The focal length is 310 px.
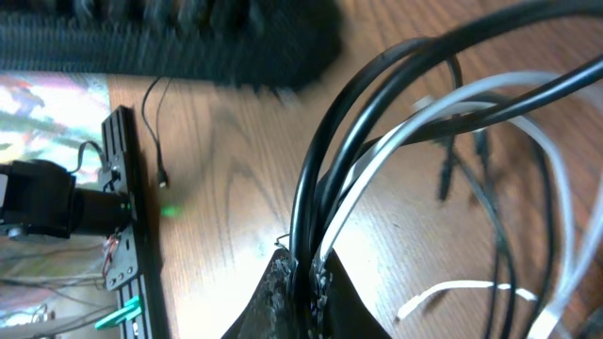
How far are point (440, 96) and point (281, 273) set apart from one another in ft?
0.832

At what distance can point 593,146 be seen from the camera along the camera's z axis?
8.46 inches

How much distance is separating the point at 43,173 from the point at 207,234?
19.6 centimetres

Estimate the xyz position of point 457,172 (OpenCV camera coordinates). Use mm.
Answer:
(133, 4, 255)

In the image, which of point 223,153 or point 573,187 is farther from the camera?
point 223,153

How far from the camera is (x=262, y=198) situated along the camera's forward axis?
351 millimetres

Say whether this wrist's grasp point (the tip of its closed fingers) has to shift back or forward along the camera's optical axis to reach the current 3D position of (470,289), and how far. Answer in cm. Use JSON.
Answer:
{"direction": "forward", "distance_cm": 13.6}

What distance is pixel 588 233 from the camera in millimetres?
205

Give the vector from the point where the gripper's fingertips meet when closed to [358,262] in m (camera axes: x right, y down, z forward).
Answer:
(0.055, 0.051, 0.184)

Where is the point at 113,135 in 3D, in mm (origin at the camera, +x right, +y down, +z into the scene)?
(-317, -56, 521)

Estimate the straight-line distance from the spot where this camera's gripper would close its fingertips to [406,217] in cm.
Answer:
19.7

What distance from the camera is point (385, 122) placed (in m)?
0.297

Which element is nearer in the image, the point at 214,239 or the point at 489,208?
the point at 489,208

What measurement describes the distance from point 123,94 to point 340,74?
17.59 inches

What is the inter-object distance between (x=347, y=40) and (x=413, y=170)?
17.0cm

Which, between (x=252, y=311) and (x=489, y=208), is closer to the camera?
(x=252, y=311)

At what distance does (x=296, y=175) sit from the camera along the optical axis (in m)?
0.336

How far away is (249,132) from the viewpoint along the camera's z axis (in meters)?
0.387

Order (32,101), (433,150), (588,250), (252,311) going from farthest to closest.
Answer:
(32,101) → (433,150) → (588,250) → (252,311)

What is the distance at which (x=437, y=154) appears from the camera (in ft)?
0.874

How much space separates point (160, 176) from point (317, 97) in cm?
27.1

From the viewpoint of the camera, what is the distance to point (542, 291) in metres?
0.210

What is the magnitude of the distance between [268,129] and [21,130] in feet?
3.244

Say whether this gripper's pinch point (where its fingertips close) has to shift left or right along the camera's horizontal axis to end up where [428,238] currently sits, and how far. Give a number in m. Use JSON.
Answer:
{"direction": "right", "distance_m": 0.109}

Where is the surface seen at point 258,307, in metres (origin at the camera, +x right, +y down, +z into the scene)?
(-0.009, 0.030, 0.065)

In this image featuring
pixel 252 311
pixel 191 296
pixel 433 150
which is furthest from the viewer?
pixel 191 296

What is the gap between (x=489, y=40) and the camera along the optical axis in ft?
0.874
